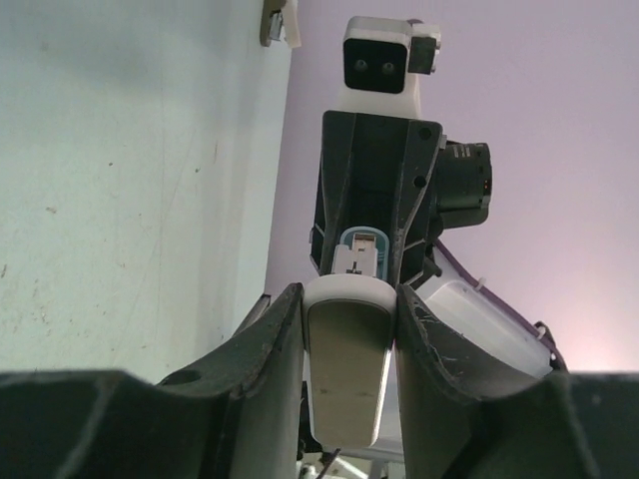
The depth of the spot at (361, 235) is 0.223 m.
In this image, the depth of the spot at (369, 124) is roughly 0.280 m.
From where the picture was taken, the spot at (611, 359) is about 0.828 m away.
